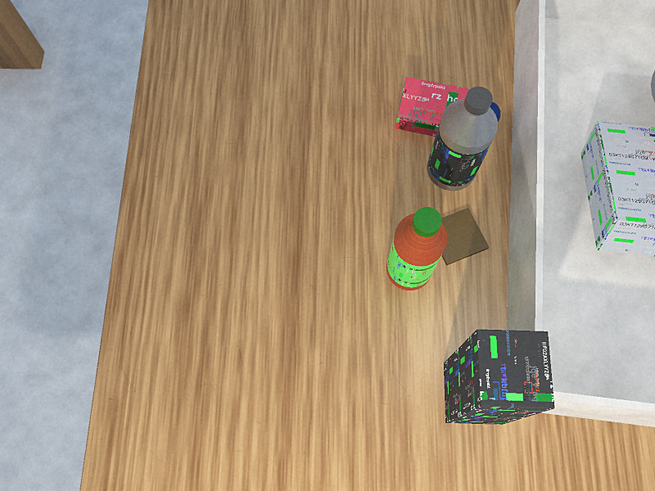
how far apart the tile located at x=462, y=236 and the box located at x=425, y=105
Answer in mm.
=> approximately 195 mm
how far apart the spot at pixel x=327, y=432 and the bottle located at x=463, y=140
Answer in mm.
=> approximately 387 mm
how far apart the spot at pixel x=491, y=259 and the spot at pixel x=578, y=274
Answer in mm.
=> approximately 113 mm
how far apart the spot at pixel x=562, y=164 and the spot at pixel x=523, y=440
Answer in mm.
=> approximately 381 mm
how far apart the spot at pixel x=620, y=275 and the spot at pixel x=225, y=187
Answer in mm.
=> approximately 540 mm
Which object lies further away from the lens, the box located at x=425, y=105 or the spot at pixel x=327, y=432?
=> the box located at x=425, y=105
Please report the distance between the lens and the tile located at x=462, y=236. Answer in mm.
=> approximately 848 mm
Give the depth of the bottle located at x=463, y=140 relative to the camera. Answer in mm.
=> approximately 757 mm
